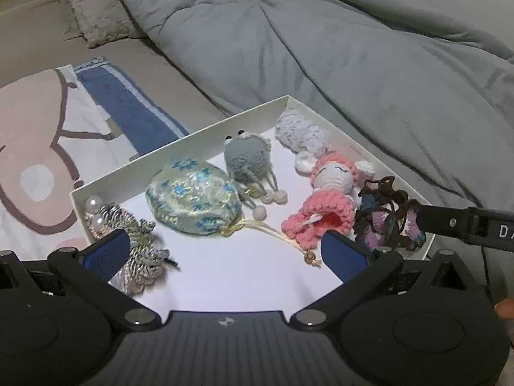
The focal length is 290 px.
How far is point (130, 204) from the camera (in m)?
0.303
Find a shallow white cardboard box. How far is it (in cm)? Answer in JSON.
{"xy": [248, 271], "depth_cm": 26.9}
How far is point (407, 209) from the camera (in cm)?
27.5
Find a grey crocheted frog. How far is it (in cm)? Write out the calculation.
Position in the image: (246, 153)
Edge pixels: (240, 129), (263, 203)
Size in pixels = √((263 - 240)² + (203 - 129)²) = 77 px
True size ≈ 8.7 cm
Depth = focal length × true size / size in pixels = 290 × 8.7 / 77 = 32.8 cm
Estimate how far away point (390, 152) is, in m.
0.328
